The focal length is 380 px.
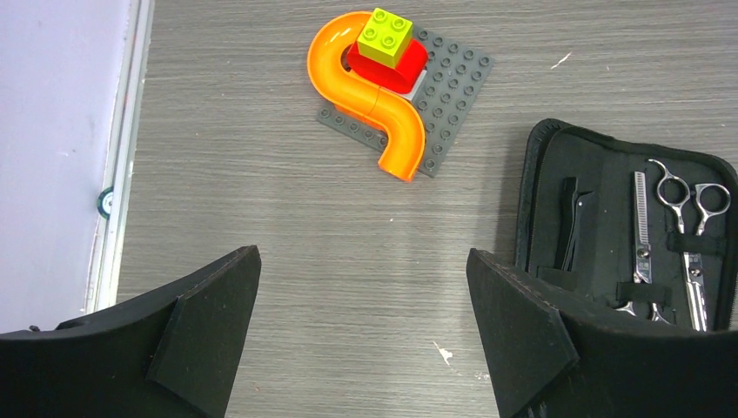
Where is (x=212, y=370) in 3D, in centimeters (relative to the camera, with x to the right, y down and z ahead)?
(-4.4, 4.5, 10.5)

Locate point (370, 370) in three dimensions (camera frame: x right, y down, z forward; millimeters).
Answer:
(1, 142, 332)

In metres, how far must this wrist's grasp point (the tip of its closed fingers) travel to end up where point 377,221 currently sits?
0.202

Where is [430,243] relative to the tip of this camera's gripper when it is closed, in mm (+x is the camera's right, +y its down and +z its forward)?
(59, 12, 193)

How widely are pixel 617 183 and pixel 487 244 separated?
0.417 feet

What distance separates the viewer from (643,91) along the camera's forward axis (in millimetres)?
342

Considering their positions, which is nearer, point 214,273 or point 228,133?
point 214,273

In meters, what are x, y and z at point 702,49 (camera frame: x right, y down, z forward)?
(0.307, -0.147, 0.342)

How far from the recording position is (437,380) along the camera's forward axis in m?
0.325

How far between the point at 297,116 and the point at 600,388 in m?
0.352

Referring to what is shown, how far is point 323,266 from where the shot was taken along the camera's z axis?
0.350 meters

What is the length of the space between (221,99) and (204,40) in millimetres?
73

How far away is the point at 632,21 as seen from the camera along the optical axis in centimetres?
35.3

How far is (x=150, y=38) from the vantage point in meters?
0.407

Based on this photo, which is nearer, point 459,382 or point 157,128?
point 459,382

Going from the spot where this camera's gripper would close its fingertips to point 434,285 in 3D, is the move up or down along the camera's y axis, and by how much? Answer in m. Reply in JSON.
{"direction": "down", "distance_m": 0.049}

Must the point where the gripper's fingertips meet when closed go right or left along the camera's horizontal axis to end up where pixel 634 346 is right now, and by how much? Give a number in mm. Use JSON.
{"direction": "right", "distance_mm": 43}

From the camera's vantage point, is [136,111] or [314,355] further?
[136,111]

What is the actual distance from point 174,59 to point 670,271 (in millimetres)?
515

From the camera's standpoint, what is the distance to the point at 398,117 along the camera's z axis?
1.098 ft

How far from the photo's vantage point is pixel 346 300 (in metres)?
0.343

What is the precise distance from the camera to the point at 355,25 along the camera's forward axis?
347 millimetres

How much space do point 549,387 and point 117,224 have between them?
43.0cm

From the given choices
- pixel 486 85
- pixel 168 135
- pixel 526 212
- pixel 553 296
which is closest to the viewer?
pixel 553 296

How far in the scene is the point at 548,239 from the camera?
0.295 metres

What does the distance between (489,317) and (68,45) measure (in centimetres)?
48.2

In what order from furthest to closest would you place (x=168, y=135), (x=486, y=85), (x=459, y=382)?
(x=168, y=135)
(x=486, y=85)
(x=459, y=382)
